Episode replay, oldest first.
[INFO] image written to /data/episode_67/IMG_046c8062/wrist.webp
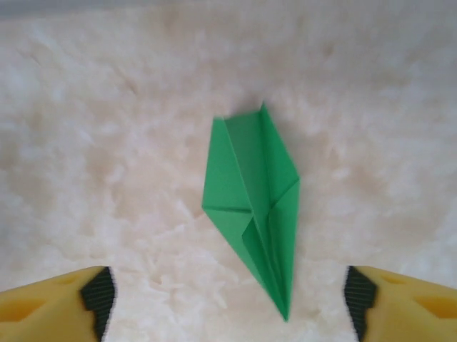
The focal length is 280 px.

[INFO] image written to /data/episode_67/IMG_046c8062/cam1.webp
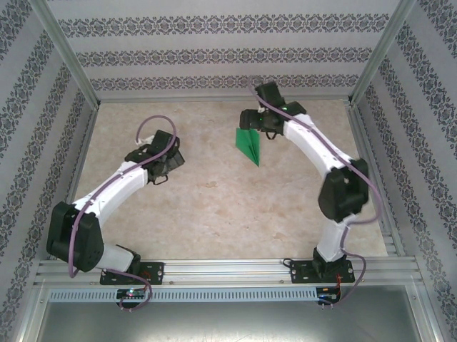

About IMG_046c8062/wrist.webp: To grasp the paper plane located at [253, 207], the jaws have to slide right.
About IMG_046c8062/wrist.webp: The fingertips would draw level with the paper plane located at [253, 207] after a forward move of 143mm.
